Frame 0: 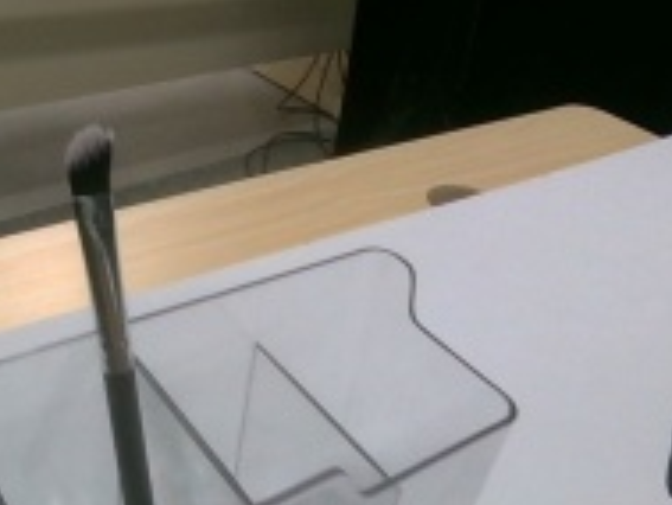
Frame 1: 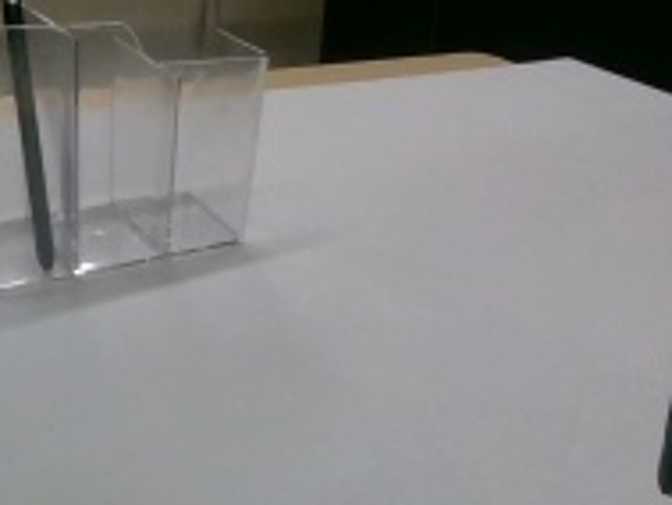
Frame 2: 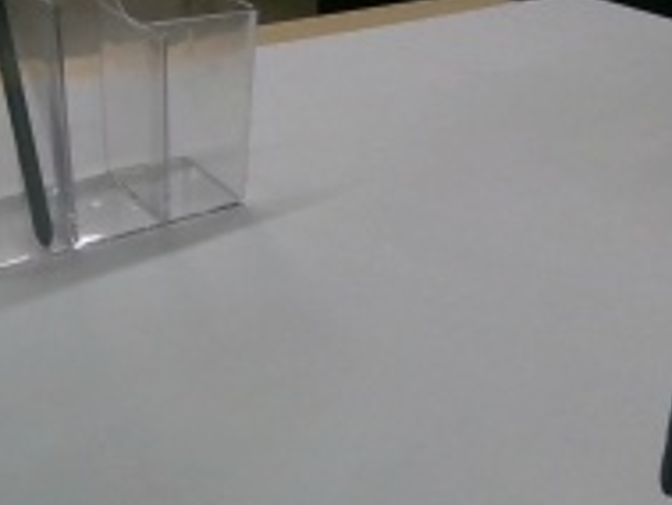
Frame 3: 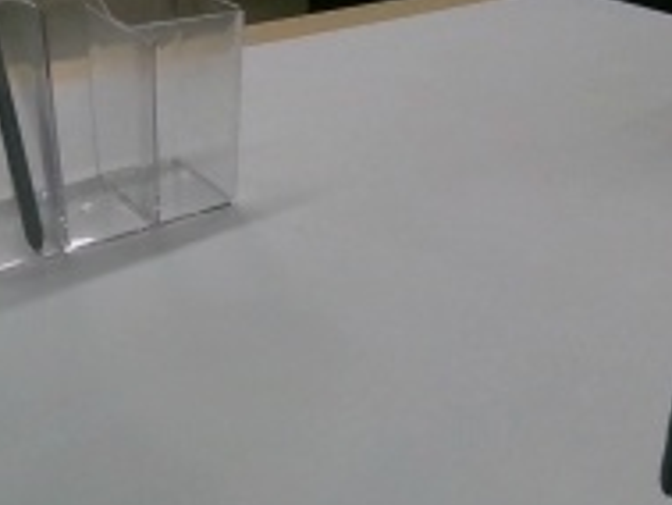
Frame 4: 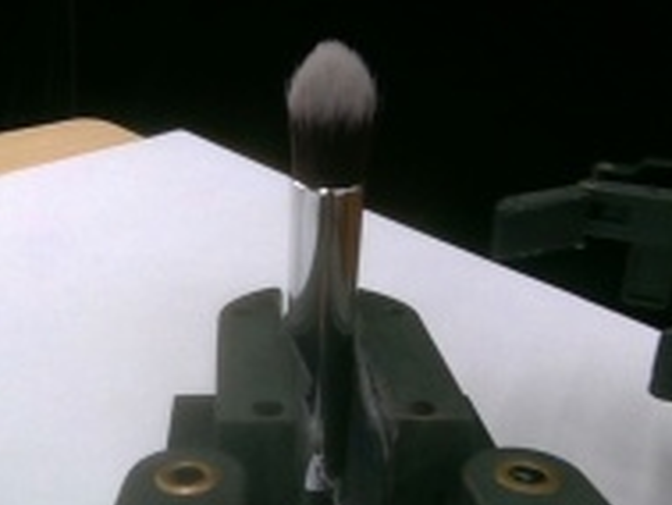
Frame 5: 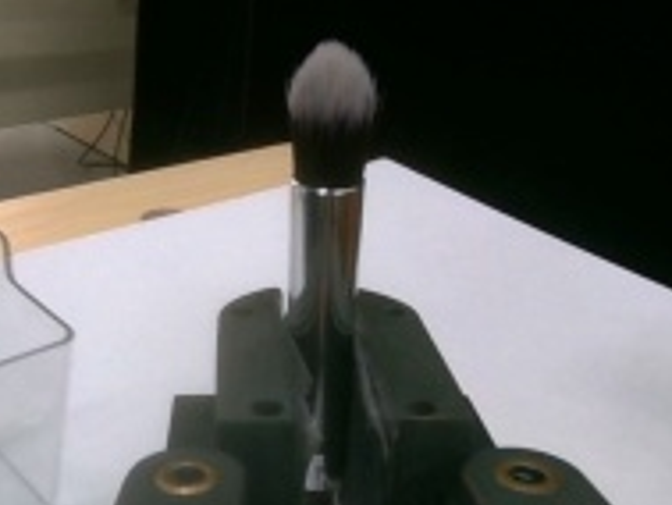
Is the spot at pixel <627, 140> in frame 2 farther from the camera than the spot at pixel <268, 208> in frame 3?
Yes

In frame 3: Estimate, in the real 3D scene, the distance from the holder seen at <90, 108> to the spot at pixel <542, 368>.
~18.3 cm

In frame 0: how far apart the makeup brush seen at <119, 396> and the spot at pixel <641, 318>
~31.4 cm

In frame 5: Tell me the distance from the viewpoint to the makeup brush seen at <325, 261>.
~9.0 cm

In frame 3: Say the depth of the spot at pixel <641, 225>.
~36.6 cm

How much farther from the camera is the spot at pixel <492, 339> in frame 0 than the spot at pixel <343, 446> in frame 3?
14.2 cm

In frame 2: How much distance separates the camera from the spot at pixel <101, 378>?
~23.9 cm

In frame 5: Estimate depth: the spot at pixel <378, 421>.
~7.7 cm

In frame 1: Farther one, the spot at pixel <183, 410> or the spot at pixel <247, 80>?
The spot at pixel <247, 80>

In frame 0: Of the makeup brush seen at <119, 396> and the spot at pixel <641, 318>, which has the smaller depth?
The makeup brush seen at <119, 396>

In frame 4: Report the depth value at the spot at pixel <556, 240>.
~32.5 cm

